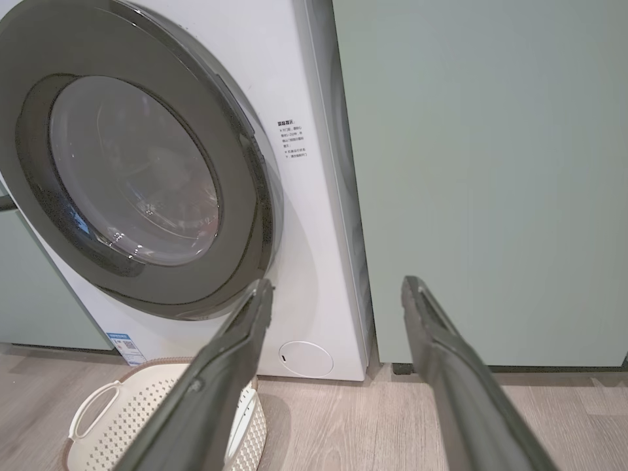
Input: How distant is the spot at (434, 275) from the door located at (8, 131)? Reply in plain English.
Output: Approximately 0.685m.
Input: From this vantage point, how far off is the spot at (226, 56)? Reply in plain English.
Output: 0.384m, roughly.
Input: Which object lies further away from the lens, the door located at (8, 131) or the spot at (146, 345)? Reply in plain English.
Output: Probably the spot at (146, 345).
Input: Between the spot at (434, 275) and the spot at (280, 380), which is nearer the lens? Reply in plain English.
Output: The spot at (434, 275) is nearer.
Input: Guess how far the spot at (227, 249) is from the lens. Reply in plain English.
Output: Approximately 0.498m.
